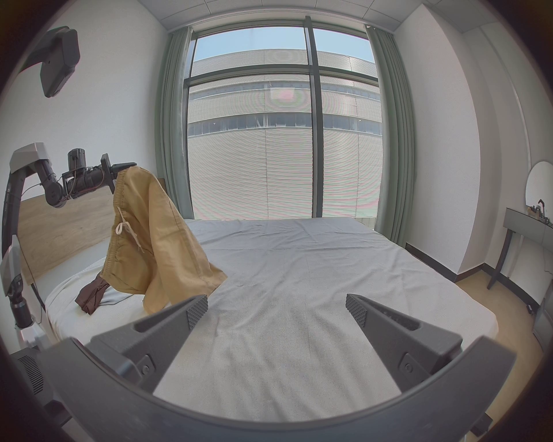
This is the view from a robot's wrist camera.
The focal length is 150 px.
Operator: Can you tell me which is farther away, pixel (389, 123) or pixel (338, 327)? Answer in JSON.
Robot: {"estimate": "pixel (389, 123)"}
Operator: Camera distance of pixel (179, 177), in m? Answer in JSON.
Robot: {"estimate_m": 1.35}
Operator: Please report the distance between the lens and pixel (370, 160). I need it in m. Answer in JSON.
Robot: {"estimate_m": 1.37}
Operator: Work out which of pixel (268, 270) and pixel (187, 105) is closer to the camera. Answer in JSON.
Robot: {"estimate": "pixel (268, 270)"}
Operator: Distance of pixel (279, 222) relative to pixel (338, 327), in m? Answer in JSON.
Robot: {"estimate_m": 1.04}
Operator: Is pixel (279, 222) at less than 2 m from the camera? Answer in JSON.
Robot: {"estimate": true}
Operator: Estimate how far pixel (389, 123) lies from pixel (187, 105) in the physical scene. I need it in m. Answer in JSON.
Robot: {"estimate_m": 2.23}
Operator: Judging from the image, how far is pixel (268, 270) from pixel (179, 177), in m? Answer in JSON.
Robot: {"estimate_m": 1.38}
